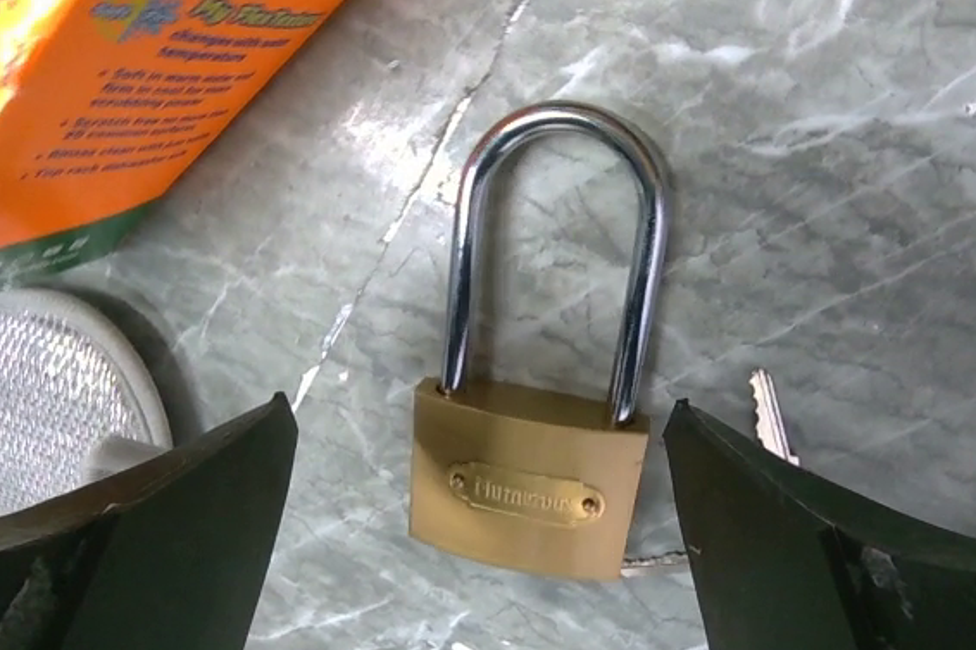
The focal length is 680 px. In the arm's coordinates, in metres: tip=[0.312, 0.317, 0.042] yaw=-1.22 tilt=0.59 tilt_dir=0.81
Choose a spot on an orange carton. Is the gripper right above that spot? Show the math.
Orange carton: pixel (104, 45)
Going straight down, the gripper lands at: (500, 387)
Offset right in the image: about -0.049 m
Offset up in the image: about 0.075 m
Image right, in the arm's axes = (cos(yaw), sin(yaw)) = (cos(-1.22), sin(-1.22)) = (0.344, -0.939)
Image up, in the arm's axes = (-sin(yaw), cos(yaw)) = (0.939, 0.344)
Move = offset right * image right + offset up * image up = -0.049 * (0.344, -0.939) + 0.075 * (0.939, 0.344) = (0.054, 0.072) m
New position = tip + move = (0.312, 0.317) + (0.054, 0.072) = (0.366, 0.389) m
Distance to move = sqrt(0.054^2 + 0.072^2) = 0.090 m
Lined up (within 0.02 m)? 0.090 >= 0.02, so no
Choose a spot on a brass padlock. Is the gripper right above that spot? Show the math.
Brass padlock: pixel (526, 471)
Going straight down, the gripper lands at: (500, 387)
Offset right in the image: about 0.009 m
Offset up in the image: about -0.019 m
Image right, in the arm's axes = (cos(yaw), sin(yaw)) = (cos(-1.22), sin(-1.22)) = (0.344, -0.939)
Image up, in the arm's axes = (-sin(yaw), cos(yaw)) = (0.939, 0.344)
Move = offset right * image right + offset up * image up = 0.009 * (0.344, -0.939) + (-0.019) * (0.939, 0.344) = (-0.015, -0.015) m
New position = tip + move = (0.312, 0.317) + (-0.015, -0.015) = (0.297, 0.302) m
Distance to move = sqrt((-0.015)^2 + (-0.015)^2) = 0.021 m
Lined up (within 0.02 m)? 0.021 >= 0.02, so no
